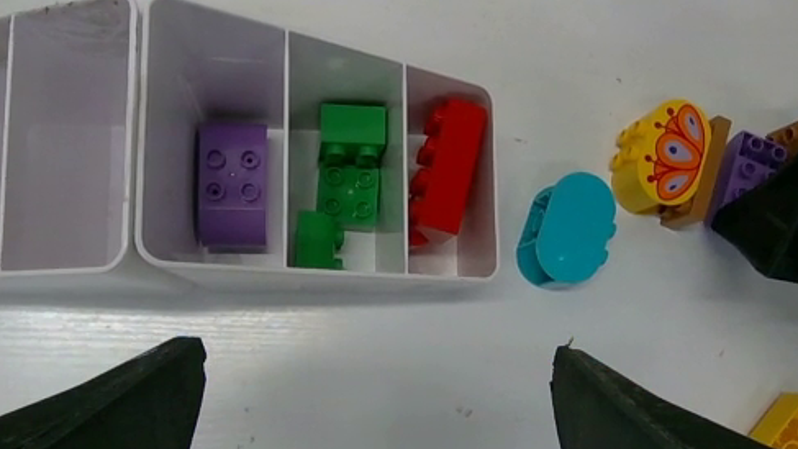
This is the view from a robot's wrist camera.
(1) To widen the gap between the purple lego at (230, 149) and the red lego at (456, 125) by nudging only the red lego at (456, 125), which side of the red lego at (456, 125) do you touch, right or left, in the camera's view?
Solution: left
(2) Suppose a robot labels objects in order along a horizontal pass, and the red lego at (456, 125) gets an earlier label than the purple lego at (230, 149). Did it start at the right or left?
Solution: right
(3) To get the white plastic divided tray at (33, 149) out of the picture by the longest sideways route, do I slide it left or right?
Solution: right
